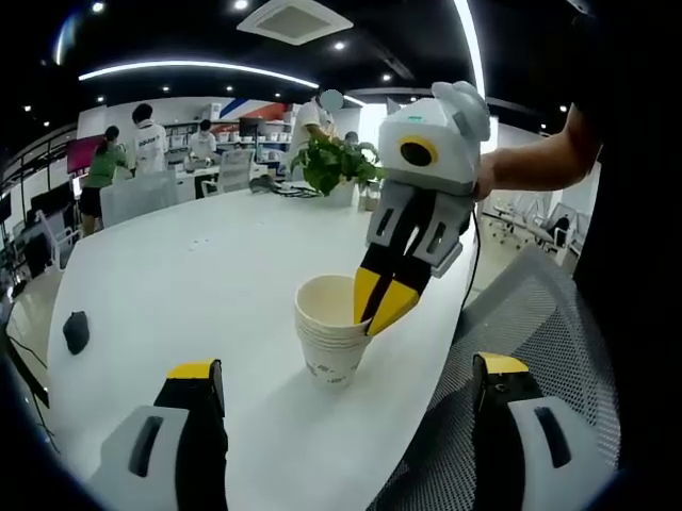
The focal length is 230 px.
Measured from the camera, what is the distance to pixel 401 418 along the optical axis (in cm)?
18.5

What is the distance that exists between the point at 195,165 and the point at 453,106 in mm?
4150

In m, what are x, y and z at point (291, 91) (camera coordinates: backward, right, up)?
(-4.812, -1.469, 4.429)

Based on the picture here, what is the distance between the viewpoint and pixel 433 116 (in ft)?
0.397

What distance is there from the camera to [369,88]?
4.674 m

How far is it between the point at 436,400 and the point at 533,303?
188 mm

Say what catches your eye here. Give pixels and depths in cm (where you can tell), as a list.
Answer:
- broad white oval table (192, 286): 34.9 cm
- grey mesh office chair (502, 318)

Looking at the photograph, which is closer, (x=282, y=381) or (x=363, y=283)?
(x=363, y=283)

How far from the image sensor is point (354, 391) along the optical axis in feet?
0.714

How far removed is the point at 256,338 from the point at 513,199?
5.741m

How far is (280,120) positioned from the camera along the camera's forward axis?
5.229 meters

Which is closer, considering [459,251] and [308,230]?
[459,251]

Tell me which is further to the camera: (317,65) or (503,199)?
(503,199)

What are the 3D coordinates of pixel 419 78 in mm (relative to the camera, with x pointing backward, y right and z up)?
(-3644, 1619, 3881)

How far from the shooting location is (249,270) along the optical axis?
0.422 metres

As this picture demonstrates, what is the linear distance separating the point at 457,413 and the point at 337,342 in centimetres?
18.8

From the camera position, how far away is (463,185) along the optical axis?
0.480 ft

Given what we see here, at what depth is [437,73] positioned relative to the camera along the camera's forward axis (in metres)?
3.250
